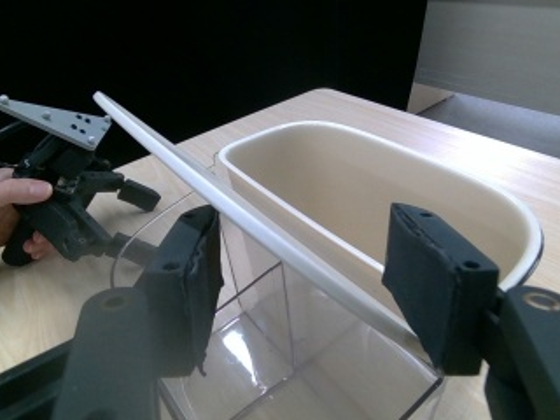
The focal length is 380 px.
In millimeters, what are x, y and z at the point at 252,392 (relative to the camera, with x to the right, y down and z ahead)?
(-18, 119, 247)

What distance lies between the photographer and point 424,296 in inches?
3.33

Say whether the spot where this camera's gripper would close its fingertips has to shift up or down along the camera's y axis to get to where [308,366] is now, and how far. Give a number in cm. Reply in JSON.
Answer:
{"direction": "down", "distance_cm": 10.0}

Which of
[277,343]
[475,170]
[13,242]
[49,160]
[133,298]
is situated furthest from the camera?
[475,170]

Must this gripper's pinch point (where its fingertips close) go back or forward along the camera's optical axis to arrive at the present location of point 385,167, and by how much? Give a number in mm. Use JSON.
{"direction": "forward", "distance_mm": 103}

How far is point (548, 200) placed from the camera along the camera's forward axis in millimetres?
374

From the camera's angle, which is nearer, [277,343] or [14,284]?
[277,343]

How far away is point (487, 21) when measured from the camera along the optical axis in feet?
5.01

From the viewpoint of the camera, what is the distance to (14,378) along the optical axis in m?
0.06

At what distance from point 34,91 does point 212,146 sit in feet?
1.27

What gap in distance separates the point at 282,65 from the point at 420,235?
0.96m

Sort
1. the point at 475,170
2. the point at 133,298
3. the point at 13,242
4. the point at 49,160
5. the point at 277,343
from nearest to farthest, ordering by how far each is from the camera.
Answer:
the point at 133,298 → the point at 277,343 → the point at 49,160 → the point at 13,242 → the point at 475,170

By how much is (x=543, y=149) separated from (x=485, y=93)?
423mm

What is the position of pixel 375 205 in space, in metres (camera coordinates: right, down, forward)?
(0.057, -0.003, 0.231)

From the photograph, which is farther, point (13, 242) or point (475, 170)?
point (475, 170)

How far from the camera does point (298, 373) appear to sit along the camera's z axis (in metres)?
0.25

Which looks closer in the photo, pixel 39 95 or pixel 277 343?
pixel 277 343

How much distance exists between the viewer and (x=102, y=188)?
1.232ft

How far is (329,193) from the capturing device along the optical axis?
0.26 m

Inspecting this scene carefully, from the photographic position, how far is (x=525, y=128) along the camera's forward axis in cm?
147.5

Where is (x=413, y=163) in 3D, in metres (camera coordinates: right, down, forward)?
(0.070, -0.024, 0.201)

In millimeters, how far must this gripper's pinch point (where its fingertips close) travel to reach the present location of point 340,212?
148

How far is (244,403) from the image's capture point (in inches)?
9.52

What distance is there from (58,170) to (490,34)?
5.699 ft

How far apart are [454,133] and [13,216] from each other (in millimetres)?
513

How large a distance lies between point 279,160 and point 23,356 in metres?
0.25

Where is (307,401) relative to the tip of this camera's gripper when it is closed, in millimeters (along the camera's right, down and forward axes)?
(10, 114, 126)
